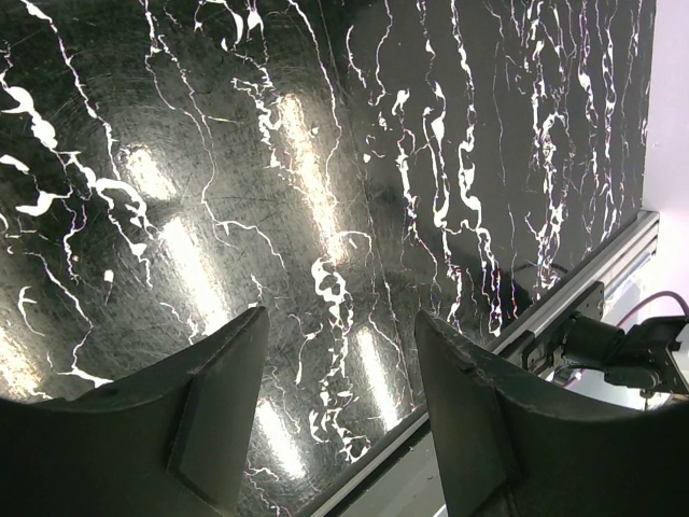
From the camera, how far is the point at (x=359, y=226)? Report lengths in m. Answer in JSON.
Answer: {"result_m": 0.325}
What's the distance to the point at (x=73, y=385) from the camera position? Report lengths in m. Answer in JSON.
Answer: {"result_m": 0.230}
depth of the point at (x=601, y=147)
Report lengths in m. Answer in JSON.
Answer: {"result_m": 0.531}
